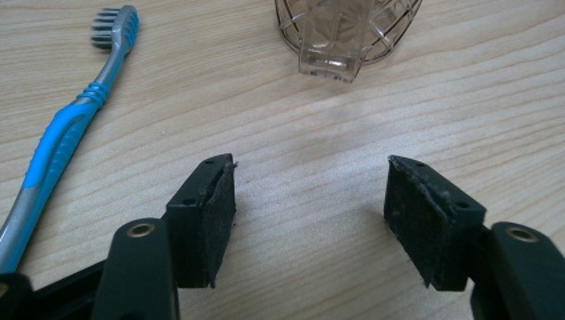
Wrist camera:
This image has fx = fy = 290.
Can you see the table?
yes
Could you estimate how far the spot at column 173, row 212 is from the camera? I need it in cm.
6.4
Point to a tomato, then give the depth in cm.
not in the image
In the actual world, the blue toothbrush seen at column 64, row 127 is how far from the spot at column 243, row 51? I need it in cm.
8.6
